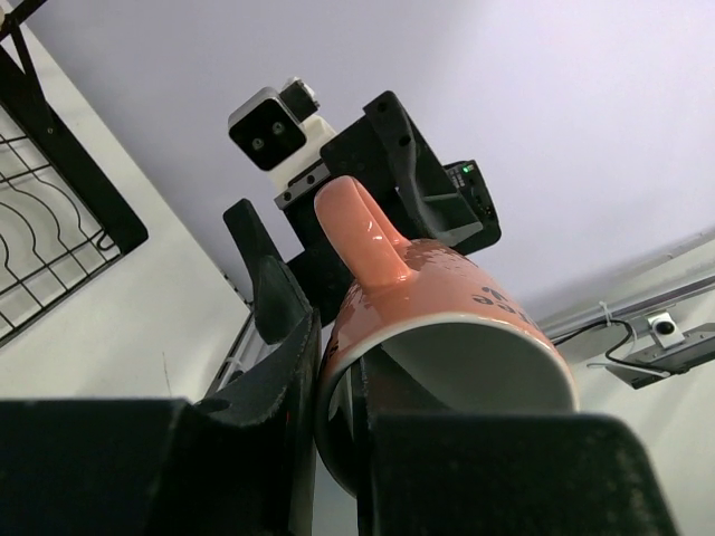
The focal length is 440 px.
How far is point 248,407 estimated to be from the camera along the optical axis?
7.3 cm

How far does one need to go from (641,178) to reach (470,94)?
320 millimetres

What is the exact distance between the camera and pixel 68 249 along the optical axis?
1.600ft

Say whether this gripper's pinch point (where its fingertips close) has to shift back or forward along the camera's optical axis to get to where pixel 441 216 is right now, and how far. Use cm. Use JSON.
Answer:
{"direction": "forward", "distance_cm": 9.5}

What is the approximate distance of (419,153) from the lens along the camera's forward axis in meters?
0.258

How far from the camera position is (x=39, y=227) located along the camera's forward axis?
0.468 m

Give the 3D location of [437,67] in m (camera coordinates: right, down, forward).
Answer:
(0.117, -0.292, 0.625)

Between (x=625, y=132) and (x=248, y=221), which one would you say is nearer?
(x=248, y=221)

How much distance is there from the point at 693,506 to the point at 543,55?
123.5cm

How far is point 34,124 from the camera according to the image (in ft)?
1.592

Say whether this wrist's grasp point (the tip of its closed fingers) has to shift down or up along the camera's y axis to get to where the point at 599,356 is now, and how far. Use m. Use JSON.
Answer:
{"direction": "down", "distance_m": 0.133}

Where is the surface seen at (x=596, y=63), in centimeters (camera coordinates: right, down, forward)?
(34.6, -29.9, 62.2)

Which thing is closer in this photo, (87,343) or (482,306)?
(482,306)

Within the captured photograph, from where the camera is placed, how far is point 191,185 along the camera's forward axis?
0.727 meters

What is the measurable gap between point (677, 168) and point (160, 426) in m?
0.868

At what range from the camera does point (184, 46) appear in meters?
0.625

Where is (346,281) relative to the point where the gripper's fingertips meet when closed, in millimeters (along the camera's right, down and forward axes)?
(0, -11, 127)

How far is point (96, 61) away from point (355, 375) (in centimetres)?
74.9

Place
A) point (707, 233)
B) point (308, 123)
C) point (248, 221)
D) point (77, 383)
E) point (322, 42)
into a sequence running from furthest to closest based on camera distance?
point (707, 233), point (322, 42), point (77, 383), point (308, 123), point (248, 221)

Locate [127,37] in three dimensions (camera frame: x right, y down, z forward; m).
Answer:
(-0.330, -0.338, 0.625)

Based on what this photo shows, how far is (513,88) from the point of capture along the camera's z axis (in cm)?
63.9

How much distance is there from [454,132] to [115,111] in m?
0.527

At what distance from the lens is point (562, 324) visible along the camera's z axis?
77.8 centimetres

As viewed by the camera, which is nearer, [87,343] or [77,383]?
[77,383]

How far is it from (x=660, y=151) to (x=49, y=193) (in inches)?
33.85

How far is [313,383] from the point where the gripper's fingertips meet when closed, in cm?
5.9

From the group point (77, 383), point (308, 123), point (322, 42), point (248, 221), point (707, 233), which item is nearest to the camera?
point (248, 221)
